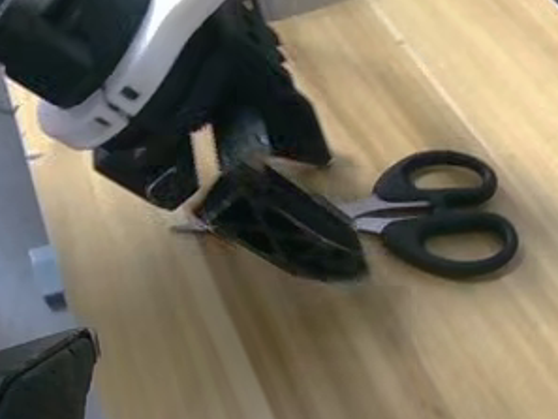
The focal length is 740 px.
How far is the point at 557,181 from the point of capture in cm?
31.9

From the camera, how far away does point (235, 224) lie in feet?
0.84

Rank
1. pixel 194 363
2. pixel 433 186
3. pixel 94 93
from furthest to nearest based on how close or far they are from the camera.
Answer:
pixel 433 186, pixel 194 363, pixel 94 93

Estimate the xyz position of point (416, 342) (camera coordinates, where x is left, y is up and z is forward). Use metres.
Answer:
(-0.050, -0.049, 0.267)

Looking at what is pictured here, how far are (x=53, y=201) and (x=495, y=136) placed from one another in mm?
195

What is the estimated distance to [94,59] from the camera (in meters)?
0.21

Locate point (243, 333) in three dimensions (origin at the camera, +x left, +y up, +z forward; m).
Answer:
(0.013, -0.046, 0.271)

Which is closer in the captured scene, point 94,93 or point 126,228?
point 94,93

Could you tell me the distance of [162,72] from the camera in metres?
0.22

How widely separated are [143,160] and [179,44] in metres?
0.05

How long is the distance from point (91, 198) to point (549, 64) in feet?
0.74

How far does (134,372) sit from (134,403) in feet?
0.04

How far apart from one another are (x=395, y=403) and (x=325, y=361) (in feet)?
0.10

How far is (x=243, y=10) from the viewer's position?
0.806ft

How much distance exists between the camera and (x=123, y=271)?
0.949 ft

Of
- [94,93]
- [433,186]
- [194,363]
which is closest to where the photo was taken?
[94,93]

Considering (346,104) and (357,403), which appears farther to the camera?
(346,104)

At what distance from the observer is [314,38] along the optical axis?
0.38m

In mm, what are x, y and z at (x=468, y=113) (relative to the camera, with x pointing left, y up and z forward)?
(-87, 43, 346)

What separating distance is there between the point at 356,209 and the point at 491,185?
0.188 ft

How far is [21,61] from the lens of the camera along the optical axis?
8.32 inches

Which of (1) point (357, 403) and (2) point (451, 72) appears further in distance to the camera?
(2) point (451, 72)

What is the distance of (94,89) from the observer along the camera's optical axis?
22.0cm
